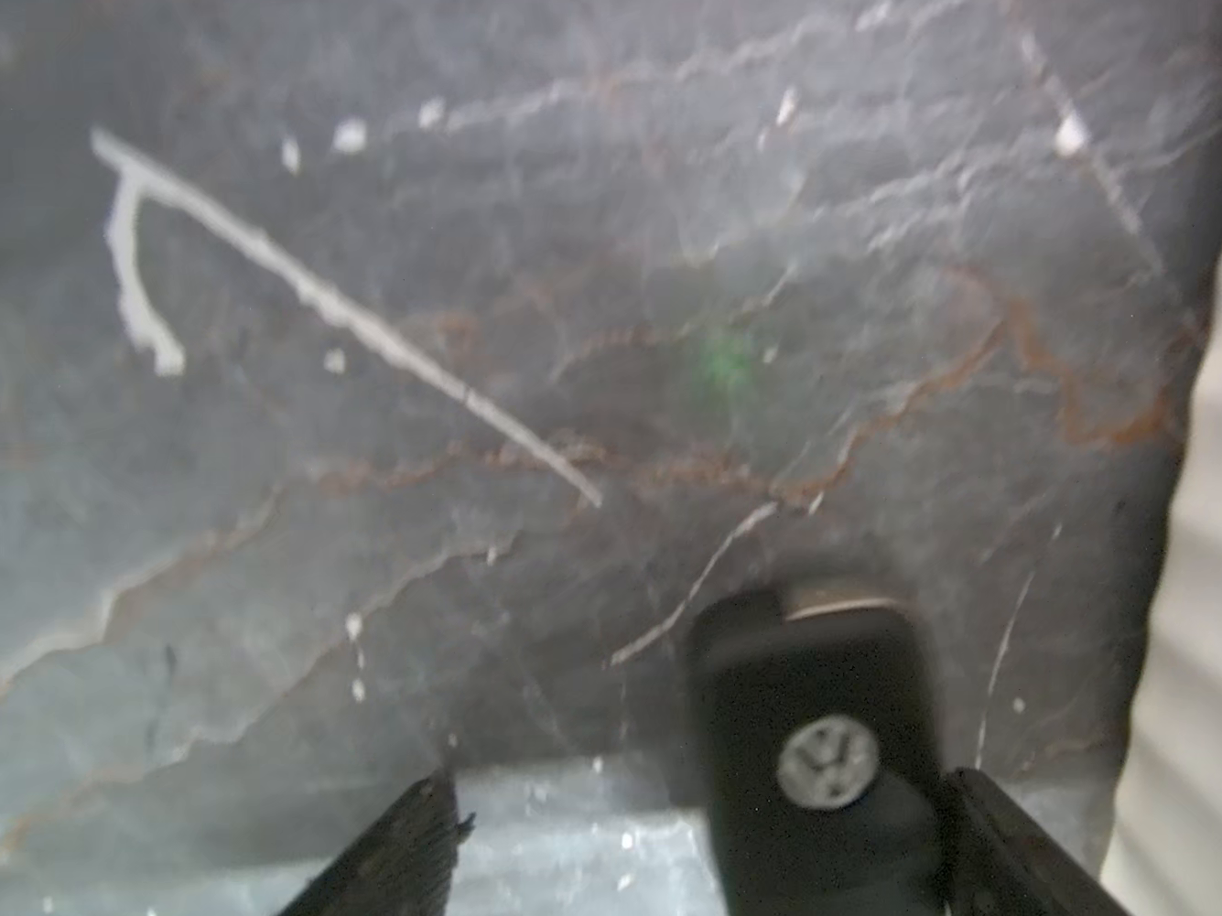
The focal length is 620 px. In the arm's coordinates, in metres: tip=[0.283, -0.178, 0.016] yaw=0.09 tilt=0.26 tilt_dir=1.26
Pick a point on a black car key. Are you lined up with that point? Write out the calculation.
Black car key: pixel (819, 799)
Going straight down, the gripper lands at: (698, 817)
Error right in the image ~ 0.015 m
Error up in the image ~ 0.011 m
Image right, in the arm's axes = (cos(yaw), sin(yaw)) = (cos(0.09), sin(0.09)) = (0.996, 0.090)
Image up, in the arm's axes = (-sin(yaw), cos(yaw)) = (-0.090, 0.996)
Move = error right * image right + error up * image up = 0.015 * (0.996, 0.090) + 0.011 * (-0.090, 0.996) = (0.014, 0.012) m
Target = tip + move = (0.283, -0.178) + (0.014, 0.012) = (0.297, -0.166) m
Length of the move = sqrt(0.014**2 + 0.012**2) = 0.018 m
Lined up (within 0.02 m)? 0.018 < 0.02, so yes
